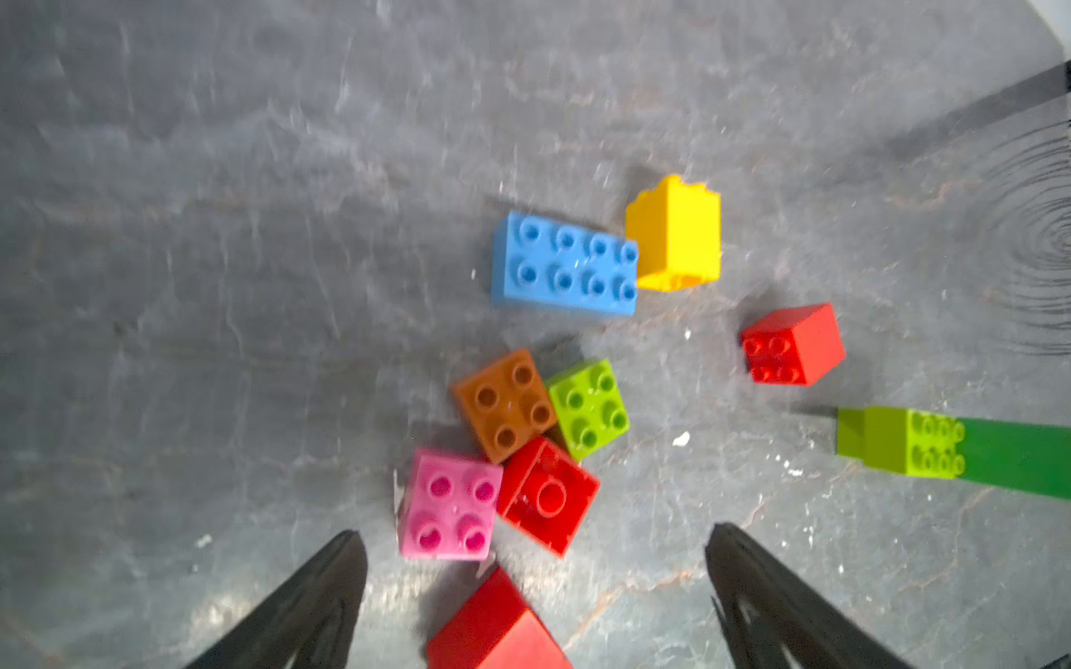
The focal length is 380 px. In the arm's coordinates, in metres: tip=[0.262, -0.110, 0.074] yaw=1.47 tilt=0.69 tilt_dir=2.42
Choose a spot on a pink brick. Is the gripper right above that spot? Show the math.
Pink brick: at (452, 493)
Going straight down, the gripper lands at: (479, 496)
Gap right in the image ≈ -0.010 m
Gap up in the image ≈ 0.002 m
Image right, in the arm's axes = (cos(yaw), sin(yaw)) = (cos(1.47), sin(1.47)) = (0.101, 0.995)
Image up, in the arm's axes = (-sin(yaw), cos(yaw)) = (-0.995, 0.101)
Move = gap right × image right + gap up × image up = -0.010 × (0.101, 0.995) + 0.002 × (-0.995, 0.101) = (-0.003, -0.010) m
New position = tip + move = (0.262, -0.110) + (-0.003, -0.010) = (0.259, -0.120) m
Distance to move = √((-0.003)² + (-0.010)²) = 0.010 m
Lined up (within 0.02 m)? 0.010 < 0.02, so yes
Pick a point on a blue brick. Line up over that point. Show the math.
Blue brick: at (563, 266)
Going straight down, the gripper lands at: (479, 496)
Gap right in the image ≈ 0.035 m
Gap up in the image ≈ 0.082 m
Image right, in the arm's axes = (cos(yaw), sin(yaw)) = (cos(1.47), sin(1.47)) = (0.101, 0.995)
Image up, in the arm's axes = (-sin(yaw), cos(yaw)) = (-0.995, 0.101)
Move = gap right × image right + gap up × image up = 0.035 × (0.101, 0.995) + 0.082 × (-0.995, 0.101) = (-0.078, 0.043) m
New position = tip + move = (0.262, -0.110) + (-0.078, 0.043) = (0.184, -0.067) m
Distance to move = √((-0.078)² + 0.043²) = 0.089 m
Lined up before the move (within 0.02 m)? 0.089 ≥ 0.02, so no
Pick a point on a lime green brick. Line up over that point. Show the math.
Lime green brick: at (585, 396)
Going straight down, the gripper lands at: (479, 496)
Gap right in the image ≈ 0.046 m
Gap up in the image ≈ 0.032 m
Image right, in the arm's axes = (cos(yaw), sin(yaw)) = (cos(1.47), sin(1.47)) = (0.101, 0.995)
Image up, in the arm's axes = (-sin(yaw), cos(yaw)) = (-0.995, 0.101)
Move = gap right × image right + gap up × image up = 0.046 × (0.101, 0.995) + 0.032 × (-0.995, 0.101) = (-0.027, 0.049) m
New position = tip + move = (0.262, -0.110) + (-0.027, 0.049) = (0.235, -0.061) m
Distance to move = √((-0.027)² + 0.049²) = 0.056 m
Lined up before the move (within 0.02 m)? 0.056 ≥ 0.02, so no
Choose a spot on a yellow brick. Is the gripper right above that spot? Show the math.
Yellow brick: at (675, 214)
Going straight down, the gripper lands at: (479, 496)
Gap right in the image ≈ 0.085 m
Gap up in the image ≈ 0.106 m
Image right, in the arm's axes = (cos(yaw), sin(yaw)) = (cos(1.47), sin(1.47)) = (0.101, 0.995)
Image up, in the arm's axes = (-sin(yaw), cos(yaw)) = (-0.995, 0.101)
Move = gap right × image right + gap up × image up = 0.085 × (0.101, 0.995) + 0.106 × (-0.995, 0.101) = (-0.097, 0.095) m
New position = tip + move = (0.262, -0.110) + (-0.097, 0.095) = (0.165, -0.015) m
Distance to move = √((-0.097)² + 0.095²) = 0.136 m
Lined up (within 0.02 m)? 0.136 ≥ 0.02, so no
